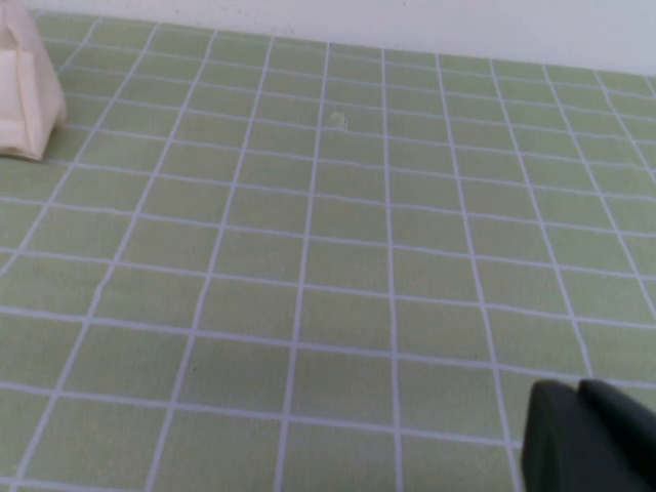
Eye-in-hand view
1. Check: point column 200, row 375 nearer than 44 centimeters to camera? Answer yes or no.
yes
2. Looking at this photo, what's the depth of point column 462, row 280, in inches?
Its depth is about 14.0 inches.
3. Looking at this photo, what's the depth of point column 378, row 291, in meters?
It's roughly 0.339 meters from the lens.
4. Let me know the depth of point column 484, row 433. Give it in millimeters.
283 millimeters from the camera.
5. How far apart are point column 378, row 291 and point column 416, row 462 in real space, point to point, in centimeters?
Roughly 10.0 centimeters in a straight line.
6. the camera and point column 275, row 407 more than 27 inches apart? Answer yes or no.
no
